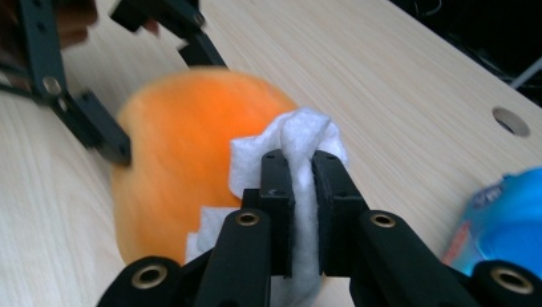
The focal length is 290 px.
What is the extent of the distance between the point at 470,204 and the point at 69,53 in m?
0.375

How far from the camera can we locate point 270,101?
0.128 meters

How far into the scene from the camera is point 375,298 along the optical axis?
0.200 ft

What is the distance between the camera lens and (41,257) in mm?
164

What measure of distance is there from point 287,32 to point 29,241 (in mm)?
325

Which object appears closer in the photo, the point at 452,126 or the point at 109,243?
the point at 109,243

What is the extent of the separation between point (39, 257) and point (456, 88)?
0.456 m

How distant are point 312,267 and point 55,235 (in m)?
0.168

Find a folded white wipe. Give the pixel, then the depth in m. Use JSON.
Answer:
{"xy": [296, 134], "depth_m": 0.097}

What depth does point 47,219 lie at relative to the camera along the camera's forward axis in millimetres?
176

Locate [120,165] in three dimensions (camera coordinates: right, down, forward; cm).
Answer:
(-7.3, 0.6, 13.9)

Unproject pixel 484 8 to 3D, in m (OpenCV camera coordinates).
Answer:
(1.207, -0.820, 1.624)

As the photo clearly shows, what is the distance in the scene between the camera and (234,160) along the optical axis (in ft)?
0.338

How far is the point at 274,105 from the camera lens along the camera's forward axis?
127mm

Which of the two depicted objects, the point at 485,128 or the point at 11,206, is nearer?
the point at 11,206

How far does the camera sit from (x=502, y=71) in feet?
6.042

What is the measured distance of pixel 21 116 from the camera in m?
0.212

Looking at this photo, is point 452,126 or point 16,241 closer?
point 16,241
